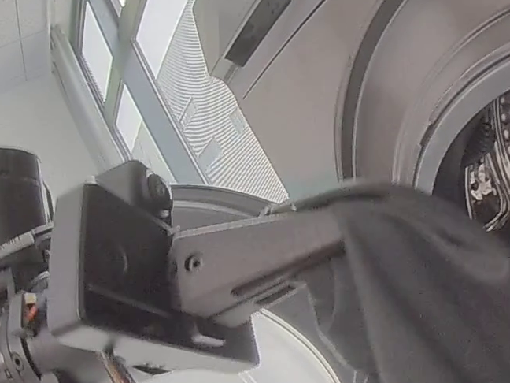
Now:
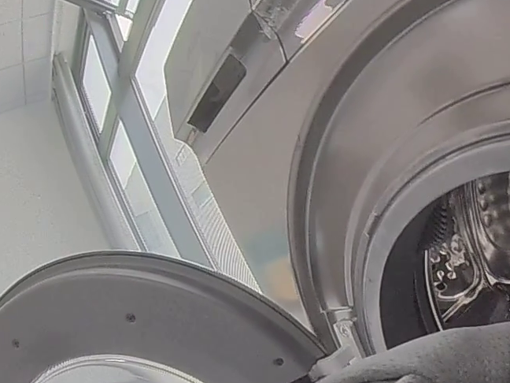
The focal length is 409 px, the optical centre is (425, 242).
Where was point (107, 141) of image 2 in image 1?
[112, 107]
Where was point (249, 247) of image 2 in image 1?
[291, 176]
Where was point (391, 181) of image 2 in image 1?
[442, 91]
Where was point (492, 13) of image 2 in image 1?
out of view
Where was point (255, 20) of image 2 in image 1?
out of view
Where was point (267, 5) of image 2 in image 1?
out of view
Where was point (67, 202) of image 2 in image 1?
[78, 173]
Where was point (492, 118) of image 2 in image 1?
out of view
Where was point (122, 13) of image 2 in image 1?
out of view
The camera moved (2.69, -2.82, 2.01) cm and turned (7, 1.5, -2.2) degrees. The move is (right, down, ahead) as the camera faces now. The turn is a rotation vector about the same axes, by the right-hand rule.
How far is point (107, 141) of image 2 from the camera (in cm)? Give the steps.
Same point in image 1: (112, 107)
Lens distortion: too large to triangulate
Depth ~ 265.8 cm
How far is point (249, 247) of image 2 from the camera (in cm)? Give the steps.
Same point in image 1: (291, 176)
Lens distortion: too large to triangulate
Depth ~ 37.1 cm
